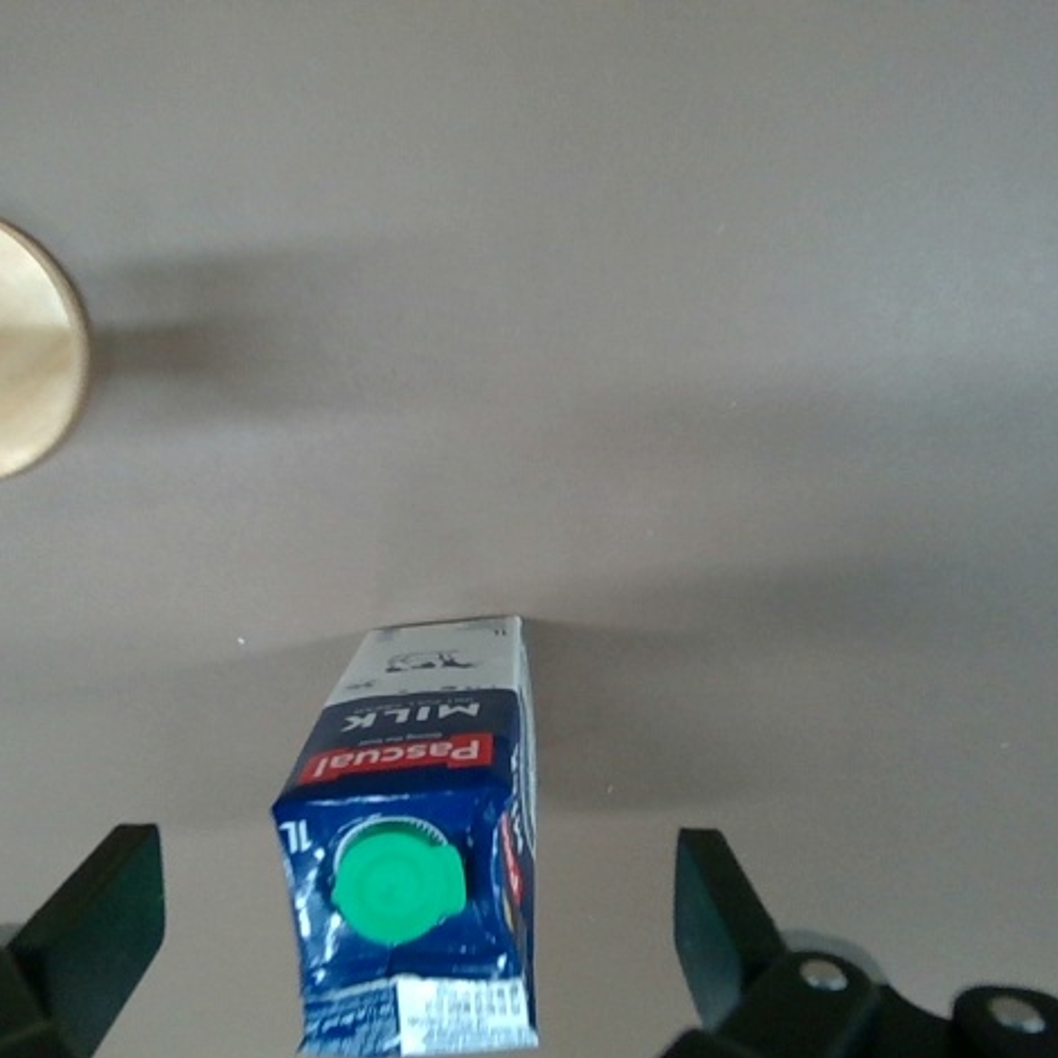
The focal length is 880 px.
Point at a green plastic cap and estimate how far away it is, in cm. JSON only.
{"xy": [399, 872], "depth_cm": 23.4}
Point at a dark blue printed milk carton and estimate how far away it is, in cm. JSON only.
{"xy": [404, 811], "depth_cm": 23.8}
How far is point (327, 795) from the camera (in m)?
0.24
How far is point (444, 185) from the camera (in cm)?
39.0
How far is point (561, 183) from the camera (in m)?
0.39
